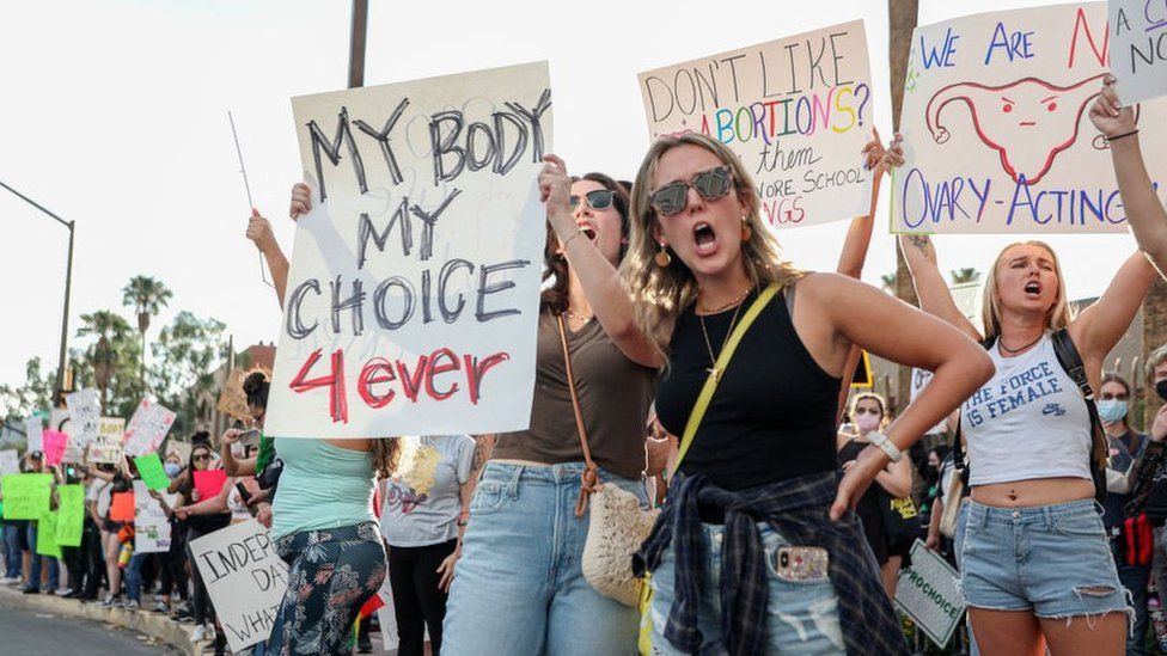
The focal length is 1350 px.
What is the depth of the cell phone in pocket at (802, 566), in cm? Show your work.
Edge pixels: (769, 559), (828, 563)
Real size ≈ 11.9 cm
Apparent size = √((828 − 769)² + (563 − 559)²) = 59 px
Depth = focal length × real size ÷ apparent size = 1350 × 11.9 ÷ 59 = 272.3 cm
